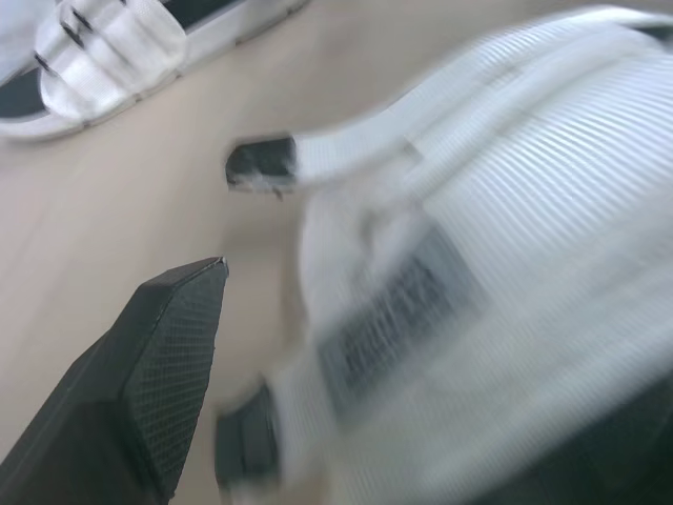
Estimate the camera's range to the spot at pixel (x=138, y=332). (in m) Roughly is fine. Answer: I'd say 0.06 m.
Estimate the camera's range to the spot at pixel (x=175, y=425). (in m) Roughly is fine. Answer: I'd say 0.07 m.
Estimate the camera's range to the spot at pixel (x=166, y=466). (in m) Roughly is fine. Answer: I'd say 0.07 m.
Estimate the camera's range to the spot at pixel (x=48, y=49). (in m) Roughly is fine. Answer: I'd say 0.27 m.
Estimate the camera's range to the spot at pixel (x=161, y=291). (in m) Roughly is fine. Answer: I'd say 0.07 m.
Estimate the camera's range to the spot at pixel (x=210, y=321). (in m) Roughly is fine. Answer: I'd say 0.09 m.
